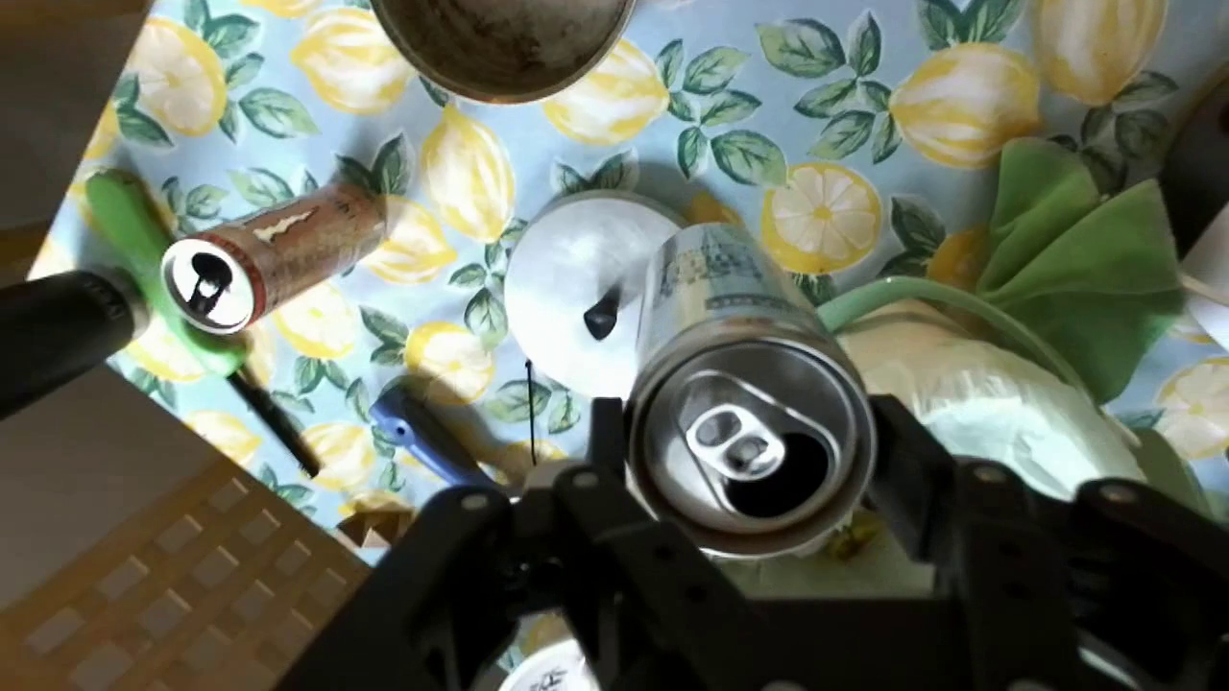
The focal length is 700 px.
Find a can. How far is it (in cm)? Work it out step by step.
Position in the image: (753, 442)
Edges: (633, 389), (865, 393)
Size in pixels = sqrt((865 - 633)^2 + (393 - 389)^2) = 232 px
True size ≈ 4.8 cm
Depth = focal length * true size / size in pixels = 700 * 4.8 / 232 = 14.5 cm
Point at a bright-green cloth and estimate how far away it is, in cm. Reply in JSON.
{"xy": [1081, 265], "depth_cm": 39.6}
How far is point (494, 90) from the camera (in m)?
0.419
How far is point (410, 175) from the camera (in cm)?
50.0
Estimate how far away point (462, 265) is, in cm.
52.3
